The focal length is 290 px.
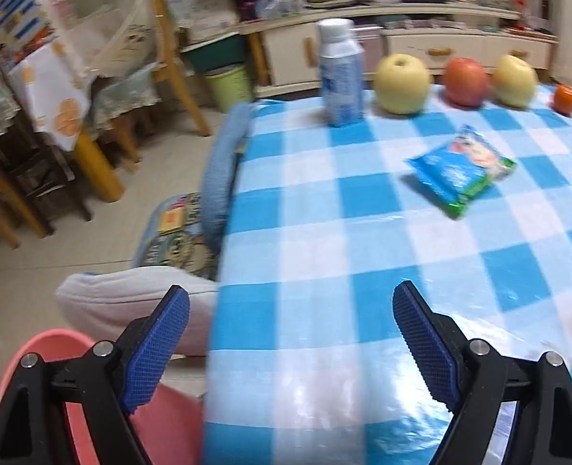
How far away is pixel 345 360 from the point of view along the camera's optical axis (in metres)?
0.18

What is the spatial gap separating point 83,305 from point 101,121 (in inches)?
47.03

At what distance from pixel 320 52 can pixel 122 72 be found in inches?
42.33

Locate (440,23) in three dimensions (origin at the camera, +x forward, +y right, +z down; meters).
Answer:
(0.999, 0.754, -0.993)

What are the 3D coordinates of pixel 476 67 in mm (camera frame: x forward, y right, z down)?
(292, 263, -221)

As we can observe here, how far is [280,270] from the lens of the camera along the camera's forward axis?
23.9 cm

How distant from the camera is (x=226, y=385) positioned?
18.5cm

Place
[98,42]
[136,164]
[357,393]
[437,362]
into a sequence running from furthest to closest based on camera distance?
[136,164] → [98,42] → [357,393] → [437,362]

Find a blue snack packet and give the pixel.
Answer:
(461, 171)

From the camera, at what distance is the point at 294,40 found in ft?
3.58

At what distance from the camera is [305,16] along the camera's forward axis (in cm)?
99.4

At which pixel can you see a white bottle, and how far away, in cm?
(339, 73), 29.8 cm

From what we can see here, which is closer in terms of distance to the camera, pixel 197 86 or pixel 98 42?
pixel 98 42

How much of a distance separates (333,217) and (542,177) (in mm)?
249

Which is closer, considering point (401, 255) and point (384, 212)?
point (401, 255)

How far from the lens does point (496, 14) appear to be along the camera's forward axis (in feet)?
2.85

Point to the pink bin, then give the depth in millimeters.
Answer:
(169,432), 145 millimeters

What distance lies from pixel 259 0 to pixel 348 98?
1.07m

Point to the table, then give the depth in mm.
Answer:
(390, 279), 211 mm

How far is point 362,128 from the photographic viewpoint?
1.129 feet

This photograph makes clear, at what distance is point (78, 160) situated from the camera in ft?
3.23
